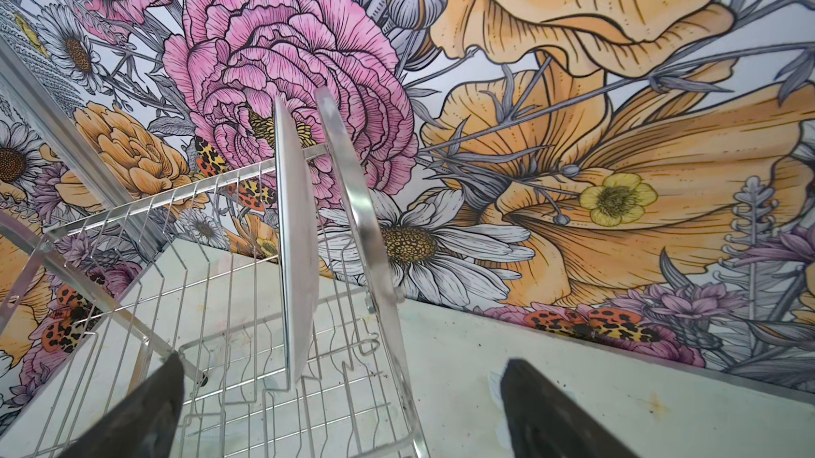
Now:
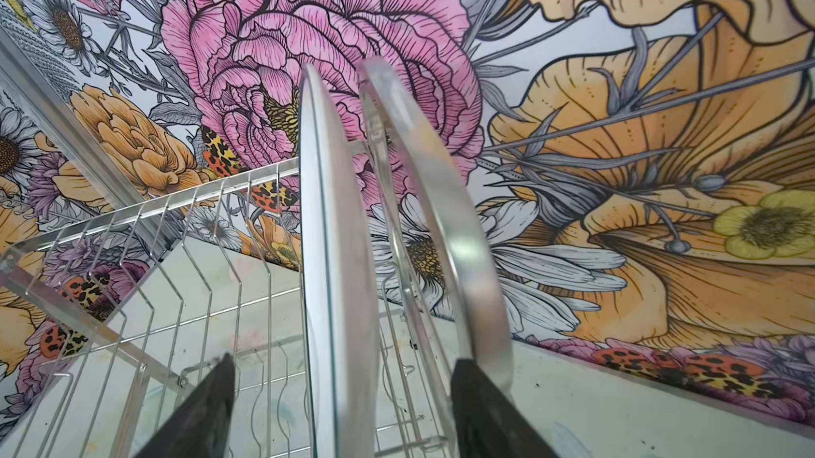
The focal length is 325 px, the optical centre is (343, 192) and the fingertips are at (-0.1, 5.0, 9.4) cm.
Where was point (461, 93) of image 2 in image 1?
[398, 108]
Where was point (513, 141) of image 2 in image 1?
[439, 143]
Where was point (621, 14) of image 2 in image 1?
[493, 56]
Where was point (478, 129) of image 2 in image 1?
[413, 135]
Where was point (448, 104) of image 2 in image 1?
[390, 116]
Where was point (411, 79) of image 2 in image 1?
[361, 98]
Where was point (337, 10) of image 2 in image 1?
[304, 47]
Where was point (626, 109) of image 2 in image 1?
[508, 119]
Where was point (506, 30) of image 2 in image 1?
[423, 64]
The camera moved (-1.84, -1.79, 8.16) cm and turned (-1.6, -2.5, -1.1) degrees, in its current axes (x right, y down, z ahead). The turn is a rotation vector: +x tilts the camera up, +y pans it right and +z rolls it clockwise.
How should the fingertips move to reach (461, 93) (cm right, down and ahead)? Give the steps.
In image 1: (398, 108)
Lens distortion: small
With the camera's turn undone = (398, 108) rotated by (1.6, 2.5, 1.1) degrees = (415, 99)
Shift in x = 415 - 461 = -46 px
Pixels from centre = 415 - 343 = 72 px
Depth = (focal length * move right - pixels from centre * move ahead) / shift = (325 * (-1.84) - 72 * 8.16) / (-46) = (-598 - 587.52) / (-46) = -1185.52 / (-46) = 25.8 cm
Right of the camera ≈ 9.5 cm
Down from the camera ≈ -7.4 cm
Offset = (right, down, depth) - fingertips = (9.5, -7.4, 25.8) - (-0.1, 5.0, 9.4) = (9.6, -12.4, 16.4) cm
Would closing now pinch that exact spot? no
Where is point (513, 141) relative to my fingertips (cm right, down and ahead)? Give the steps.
In image 1: (439, 143)
Lens distortion: small
With the camera's turn undone = (439, 143) rotated by (1.6, 2.5, 1.1) degrees = (456, 135)
Shift in x = 456 - 513 = -57 px
Pixels from centre = 456 - 343 = 113 px
Depth = (focal length * move right - pixels from centre * move ahead) / shift = (325 * (-1.84) - 113 * 8.16) / (-57) = (-598 - 922.08) / (-57) = -1520.08 / (-57) = 26.7 cm
Right of the camera ≈ 14.0 cm
Down from the camera ≈ -4.0 cm
Offset = (right, down, depth) - fingertips = (14.0, -4.0, 26.7) - (-0.1, 5.0, 9.4) = (14.1, -9.0, 17.3) cm
Would closing now pinch that exact spot? no
